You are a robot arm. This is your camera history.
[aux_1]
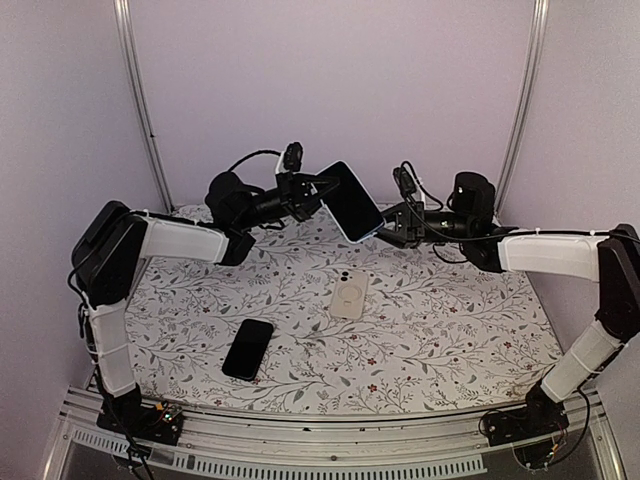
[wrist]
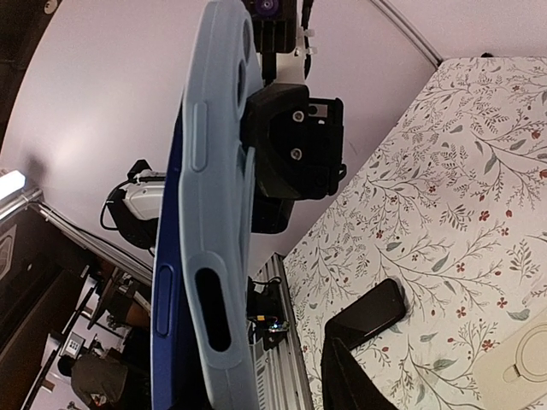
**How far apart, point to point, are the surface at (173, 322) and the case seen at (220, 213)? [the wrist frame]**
0.03m

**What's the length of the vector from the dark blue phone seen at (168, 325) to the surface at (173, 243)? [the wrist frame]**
0.02m

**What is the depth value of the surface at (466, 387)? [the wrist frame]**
0.22m

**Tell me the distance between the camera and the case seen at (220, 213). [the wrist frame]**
0.06m

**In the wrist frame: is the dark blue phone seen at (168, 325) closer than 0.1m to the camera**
yep

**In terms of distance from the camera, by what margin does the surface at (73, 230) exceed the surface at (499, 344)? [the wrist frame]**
0.51m

